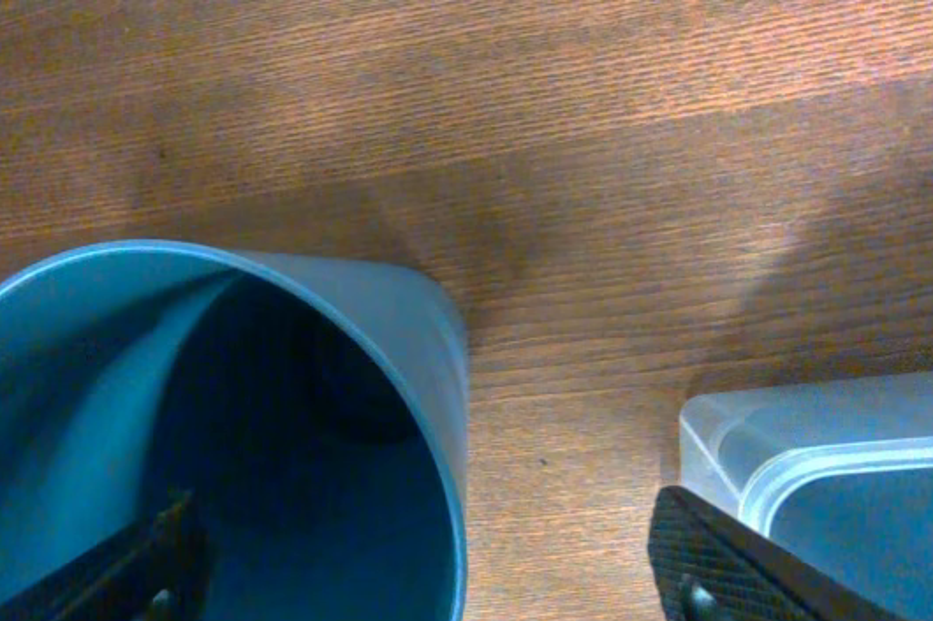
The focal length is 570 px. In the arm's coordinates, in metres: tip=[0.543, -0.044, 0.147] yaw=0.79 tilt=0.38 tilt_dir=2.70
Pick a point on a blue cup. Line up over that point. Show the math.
Blue cup: pixel (162, 368)
Where the gripper would land: (480, 362)
Offset right in the image ≈ -0.076 m
Offset up in the image ≈ 0.014 m
Image right, in the arm's axes = (cos(yaw), sin(yaw)) = (cos(0.79), sin(0.79)) = (0.704, 0.710)
Image up, in the arm's axes = (-sin(yaw), cos(yaw)) = (-0.710, 0.704)
Move = offset right × image right + offset up × image up = -0.076 × (0.704, 0.710) + 0.014 × (-0.710, 0.704) = (-0.063, -0.044) m
Goal = tip + move = (0.543, -0.044) + (-0.063, -0.044) = (0.480, -0.088) m
Length of the move = √((-0.063)² + (-0.044)²) = 0.077 m
Lined up before the move (within 0.02 m)? 0.077 ≥ 0.02, so no
